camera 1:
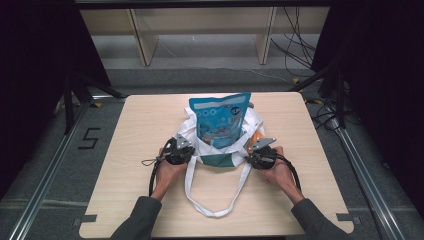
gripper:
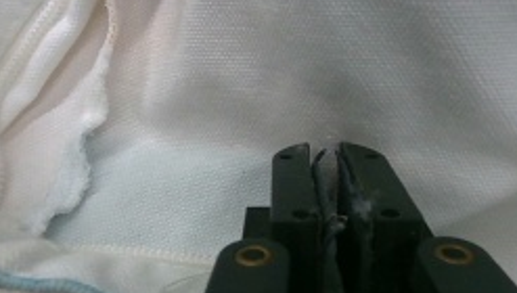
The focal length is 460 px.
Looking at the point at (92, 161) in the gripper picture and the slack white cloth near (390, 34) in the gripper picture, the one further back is the point at (92, 161) in the gripper picture.
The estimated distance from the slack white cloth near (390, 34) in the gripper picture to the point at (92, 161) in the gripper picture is 11.4 centimetres.
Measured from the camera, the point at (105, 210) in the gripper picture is 15.9 centimetres away.
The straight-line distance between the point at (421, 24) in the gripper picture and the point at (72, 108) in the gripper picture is 13.0 centimetres.
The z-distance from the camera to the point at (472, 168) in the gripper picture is 13.6 centimetres.
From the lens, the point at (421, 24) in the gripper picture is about 11.6 centimetres away.
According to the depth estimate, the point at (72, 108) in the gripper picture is 17.8 centimetres from the camera.
